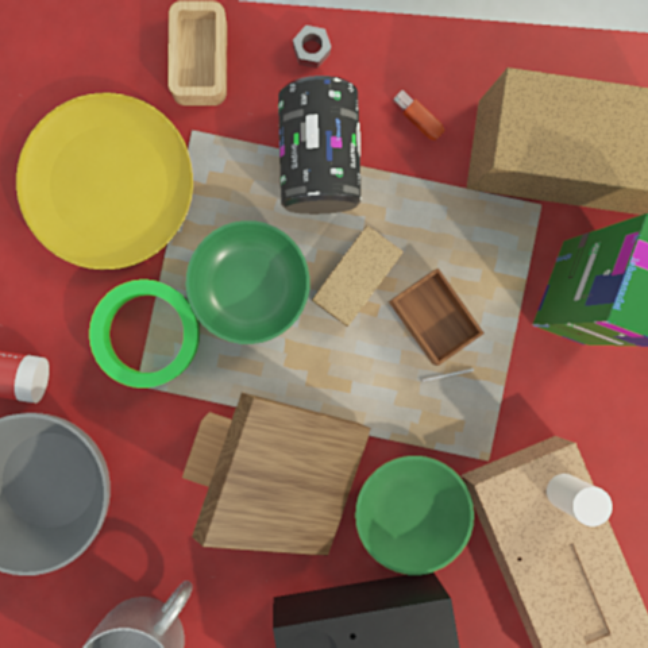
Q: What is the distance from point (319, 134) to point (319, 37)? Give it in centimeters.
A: ~12.9 cm
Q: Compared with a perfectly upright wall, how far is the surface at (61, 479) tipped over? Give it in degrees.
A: ~90 degrees
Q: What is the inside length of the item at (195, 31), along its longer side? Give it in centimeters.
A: ~7.4 cm
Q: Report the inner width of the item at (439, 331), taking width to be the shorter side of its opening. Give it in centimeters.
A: ~4.7 cm
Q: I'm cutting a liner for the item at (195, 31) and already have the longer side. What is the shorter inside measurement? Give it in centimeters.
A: ~3.6 cm
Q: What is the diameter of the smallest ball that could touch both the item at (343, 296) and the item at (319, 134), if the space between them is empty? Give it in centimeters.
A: ~2.0 cm
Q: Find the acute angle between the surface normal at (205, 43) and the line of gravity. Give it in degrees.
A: ~0 degrees
